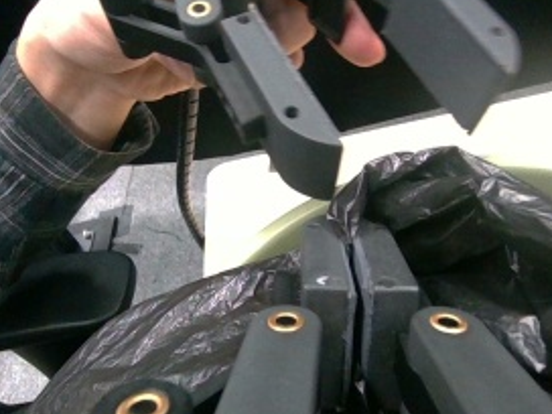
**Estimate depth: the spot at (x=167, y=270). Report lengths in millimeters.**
Roughly 1342 mm

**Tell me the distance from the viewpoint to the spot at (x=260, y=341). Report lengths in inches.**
Roughly 2.7 in

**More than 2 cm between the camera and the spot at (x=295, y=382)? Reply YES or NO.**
YES

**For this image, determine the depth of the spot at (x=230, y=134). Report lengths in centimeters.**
Roughly 127.5 cm

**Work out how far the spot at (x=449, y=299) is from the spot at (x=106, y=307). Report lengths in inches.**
Roughly 14.2 in

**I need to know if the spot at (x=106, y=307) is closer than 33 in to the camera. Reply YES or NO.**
YES

